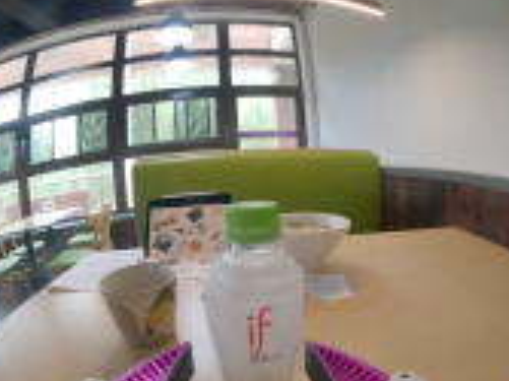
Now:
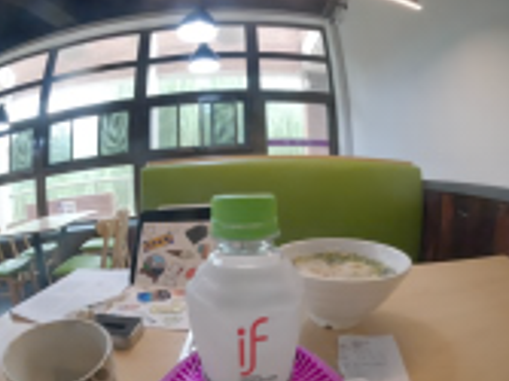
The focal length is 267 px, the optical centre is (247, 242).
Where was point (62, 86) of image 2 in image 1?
[41, 88]
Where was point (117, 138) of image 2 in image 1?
[96, 137]
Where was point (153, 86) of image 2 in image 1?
[128, 85]
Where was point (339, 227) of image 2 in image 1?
[307, 209]
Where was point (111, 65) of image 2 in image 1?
[88, 65]
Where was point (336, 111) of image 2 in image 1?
[304, 103]
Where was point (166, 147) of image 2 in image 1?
[143, 144]
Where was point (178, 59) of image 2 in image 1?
[152, 58]
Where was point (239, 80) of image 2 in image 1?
[210, 76]
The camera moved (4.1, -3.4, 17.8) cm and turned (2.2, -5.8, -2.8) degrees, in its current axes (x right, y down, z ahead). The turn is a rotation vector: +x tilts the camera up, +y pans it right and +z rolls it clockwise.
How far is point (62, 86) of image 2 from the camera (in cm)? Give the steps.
Match in image 1: (41, 88)
Lens distortion: too large to triangulate
Depth ~ 231.4 cm
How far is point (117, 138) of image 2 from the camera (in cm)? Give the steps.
Match in image 1: (96, 137)
Lens distortion: too large to triangulate
Depth ~ 269.3 cm
